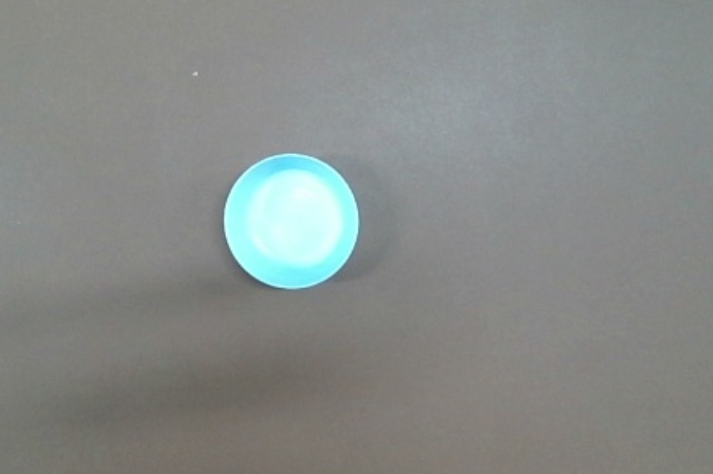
Can I get the width of the blue bowl?
[1] 2 inches [2] 1 inch [3] 5 inches [4] 10 inches
3

Need depth of the blue bowl from the camera.
[1] 13 inches [2] 24 inches [3] 7 inches
2

